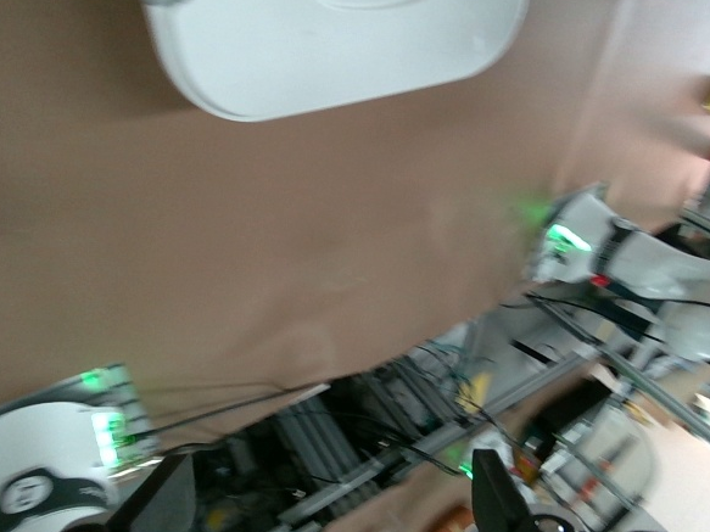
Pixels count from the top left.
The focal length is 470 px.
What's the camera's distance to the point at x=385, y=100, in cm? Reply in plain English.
The z-distance from the camera to the point at x=385, y=100 is 61.2 centimeters.

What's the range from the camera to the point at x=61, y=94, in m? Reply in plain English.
In camera coordinates, the point at x=61, y=94 has a depth of 0.423 meters.

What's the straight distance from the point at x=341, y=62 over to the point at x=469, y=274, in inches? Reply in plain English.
The distance separating the point at x=341, y=62 and the point at x=469, y=274 is roughly 25.9 inches.

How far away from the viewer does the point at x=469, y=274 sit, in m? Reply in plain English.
Along the camera's viewing axis, the point at x=469, y=274 is 0.964 meters out.

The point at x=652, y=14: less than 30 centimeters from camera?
No

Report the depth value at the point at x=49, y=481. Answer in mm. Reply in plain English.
The point at x=49, y=481 has a depth from the camera of 517 millimeters.

